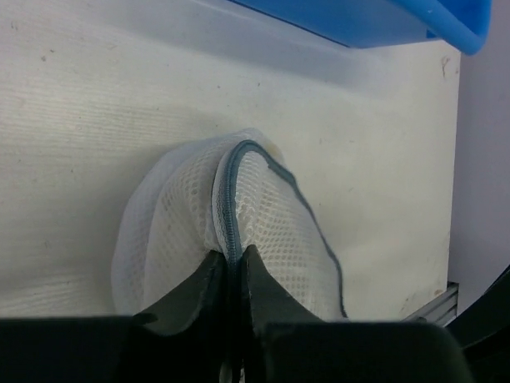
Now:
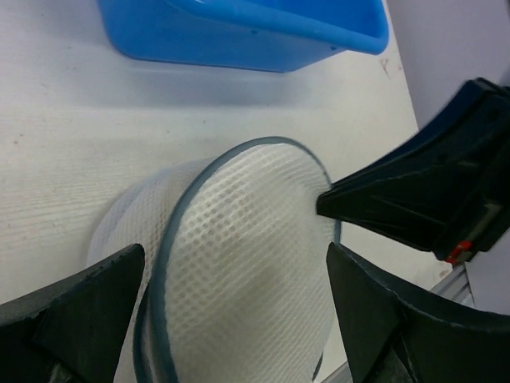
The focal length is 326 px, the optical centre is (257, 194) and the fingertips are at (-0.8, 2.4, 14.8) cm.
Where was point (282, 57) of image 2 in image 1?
[366, 30]
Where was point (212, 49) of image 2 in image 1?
out of view
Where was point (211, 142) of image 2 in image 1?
[260, 109]
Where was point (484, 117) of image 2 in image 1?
out of view
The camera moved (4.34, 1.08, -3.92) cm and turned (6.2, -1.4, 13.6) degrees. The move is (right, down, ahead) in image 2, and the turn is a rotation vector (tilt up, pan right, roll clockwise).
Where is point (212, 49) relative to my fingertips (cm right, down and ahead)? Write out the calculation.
Same point in image 1: out of view, so can't triangulate
Depth ~ 29.2 cm
Right of the camera = (x - centre x) * depth / focal length = (212 - 257) * 29.2 / 326 = -4.0 cm
Down from the camera = (y - centre y) * depth / focal length = (49 - 194) * 29.2 / 326 = -13.0 cm
From the fingertips = (right, down, depth) - fingertips = (-4.0, -13.0, 29.2) - (-0.8, 2.4, 14.8) = (-3.2, -15.4, 14.4) cm
If I closed now, would that point be between the fingertips? no
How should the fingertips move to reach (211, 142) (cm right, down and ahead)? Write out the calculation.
Same point in image 1: (260, 109)
Lens distortion: small
Corrected for the turn = (260, 109) rotated by (-6.2, 1.4, -13.6) degrees = (252, 146)
Parallax in x = 252 - 211 = 41 px
Pixels from centre = 252 - 257 = -5 px
Depth = (focal length * move right - pixels from centre * move ahead) / parallax = (326 * 4.34 - (-5) * (-3.92)) / 41 = (1414.84 - 19.6) / 41 = 1395.24 / 41 = 34.0 cm
Right of the camera = (x - centre x) * depth / focal length = (211 - 257) * 34.0 / 326 = -4.8 cm
Down from the camera = (y - centre y) * depth / focal length = (142 - 194) * 34.0 / 326 = -5.4 cm
From the fingertips = (right, down, depth) - fingertips = (-4.8, -5.4, 34.0) - (-0.8, 2.4, 14.8) = (-4.0, -7.8, 19.2) cm
If I closed now, would that point be between the fingertips? no
